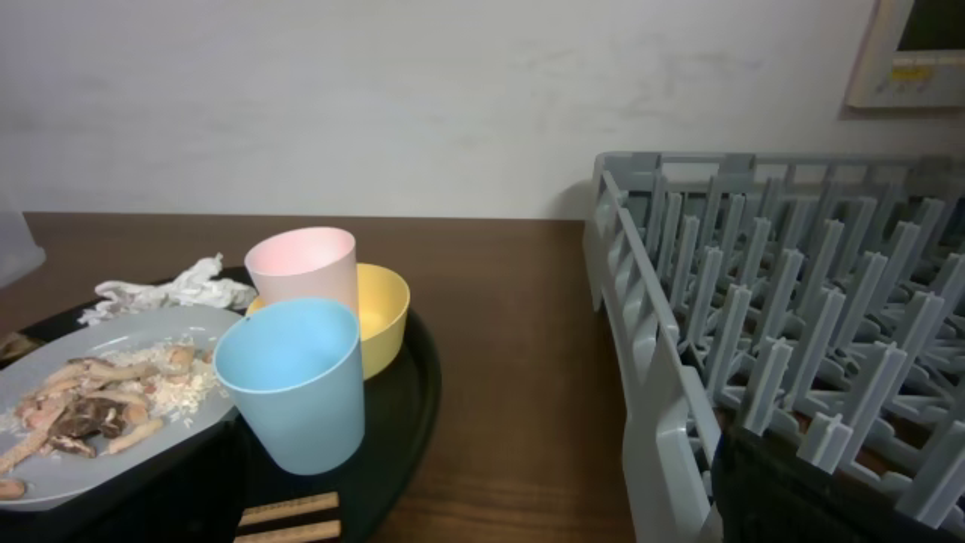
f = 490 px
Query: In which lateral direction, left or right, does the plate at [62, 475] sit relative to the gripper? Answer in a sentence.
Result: To grasp the plate at [62, 475], the jaws have to slide left.
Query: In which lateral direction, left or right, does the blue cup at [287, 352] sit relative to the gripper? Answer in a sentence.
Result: To grasp the blue cup at [287, 352], the jaws have to slide left.
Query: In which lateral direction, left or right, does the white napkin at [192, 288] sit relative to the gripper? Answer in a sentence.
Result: To grasp the white napkin at [192, 288], the jaws have to slide left.
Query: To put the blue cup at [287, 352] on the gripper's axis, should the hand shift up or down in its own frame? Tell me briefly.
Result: Go down.
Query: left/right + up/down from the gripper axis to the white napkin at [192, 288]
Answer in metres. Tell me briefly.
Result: You'd move 0.257 m left and 0.124 m down.
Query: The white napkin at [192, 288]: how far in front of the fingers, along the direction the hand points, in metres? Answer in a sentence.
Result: The along-axis distance from the fingertips to the white napkin at [192, 288] works out to 0.314 m.
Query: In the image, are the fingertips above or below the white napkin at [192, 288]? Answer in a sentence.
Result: The fingertips appear below the white napkin at [192, 288] in the image.
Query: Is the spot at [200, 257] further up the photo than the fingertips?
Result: Yes.
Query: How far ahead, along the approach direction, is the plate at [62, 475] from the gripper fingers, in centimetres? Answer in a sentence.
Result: Looking down the gripper's axis, the fingertips are behind the plate at [62, 475] by 13.8 cm.
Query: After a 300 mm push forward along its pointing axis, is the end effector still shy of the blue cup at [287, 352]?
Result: no
